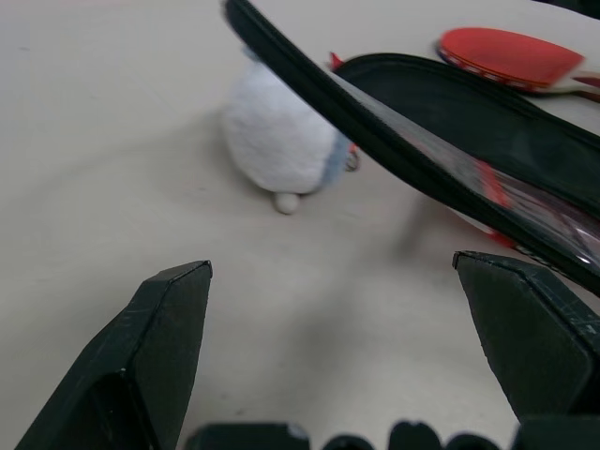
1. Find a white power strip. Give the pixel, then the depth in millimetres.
The camera can't see the white power strip from here.
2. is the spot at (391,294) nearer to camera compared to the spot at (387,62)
Yep.
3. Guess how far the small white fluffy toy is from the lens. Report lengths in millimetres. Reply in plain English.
182 mm, roughly.
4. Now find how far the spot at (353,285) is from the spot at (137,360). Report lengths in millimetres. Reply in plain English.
Somewhere around 136 mm.
